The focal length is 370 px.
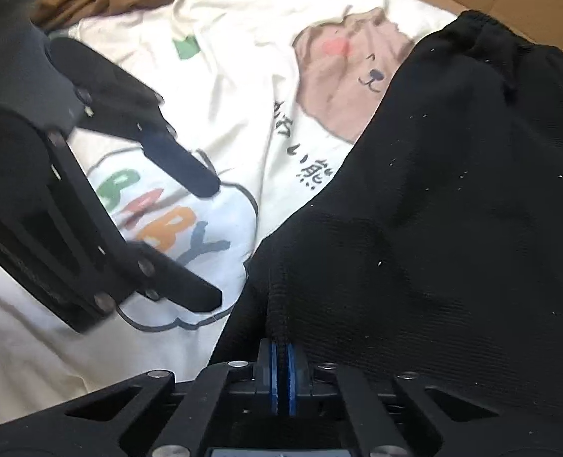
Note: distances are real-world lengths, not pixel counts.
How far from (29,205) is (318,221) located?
16.1 centimetres

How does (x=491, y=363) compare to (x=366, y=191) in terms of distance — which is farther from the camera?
(x=366, y=191)

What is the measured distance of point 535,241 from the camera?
0.214m

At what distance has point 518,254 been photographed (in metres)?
0.210

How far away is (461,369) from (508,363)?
3.3 cm

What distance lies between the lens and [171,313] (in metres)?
0.212

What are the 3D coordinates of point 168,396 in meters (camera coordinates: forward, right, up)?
(0.078, -0.027, -0.039)

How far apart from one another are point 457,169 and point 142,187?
0.229 metres

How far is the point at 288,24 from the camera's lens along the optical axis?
36.0cm

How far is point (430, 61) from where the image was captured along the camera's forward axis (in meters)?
0.287

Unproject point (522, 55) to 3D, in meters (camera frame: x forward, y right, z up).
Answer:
(0.294, 0.246, 0.185)

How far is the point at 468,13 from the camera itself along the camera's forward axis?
0.321 meters

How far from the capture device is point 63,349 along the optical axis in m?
0.204

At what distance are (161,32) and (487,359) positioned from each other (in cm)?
44.2

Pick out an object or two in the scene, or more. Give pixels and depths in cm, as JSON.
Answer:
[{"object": "cartoon sheet", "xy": [208, 86], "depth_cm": 31.6}]

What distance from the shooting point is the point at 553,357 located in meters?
0.176

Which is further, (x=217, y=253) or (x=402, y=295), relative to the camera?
(x=217, y=253)

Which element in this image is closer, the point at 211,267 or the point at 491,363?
the point at 491,363
